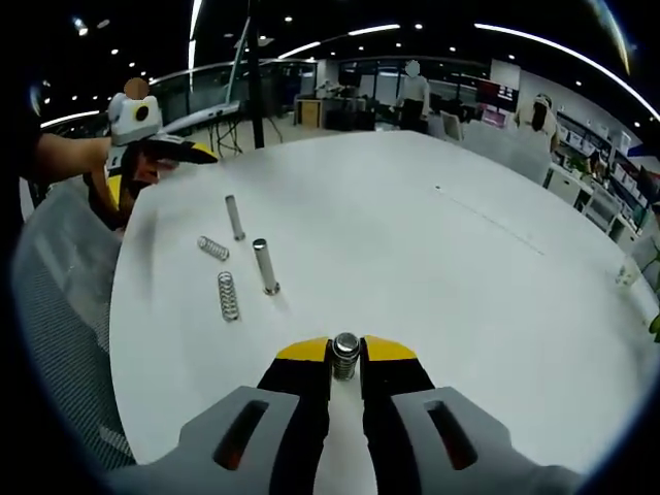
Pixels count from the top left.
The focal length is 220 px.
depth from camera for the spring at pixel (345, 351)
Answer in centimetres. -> 11.1 centimeters
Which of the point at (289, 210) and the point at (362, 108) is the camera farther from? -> The point at (362, 108)
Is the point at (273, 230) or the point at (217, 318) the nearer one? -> The point at (217, 318)
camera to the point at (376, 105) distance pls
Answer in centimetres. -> 447.9 centimeters
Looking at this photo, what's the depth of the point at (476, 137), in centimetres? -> 80.3 centimeters
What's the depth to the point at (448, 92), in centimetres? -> 368.2 centimeters
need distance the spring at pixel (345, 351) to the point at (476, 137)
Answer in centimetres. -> 111.2 centimeters
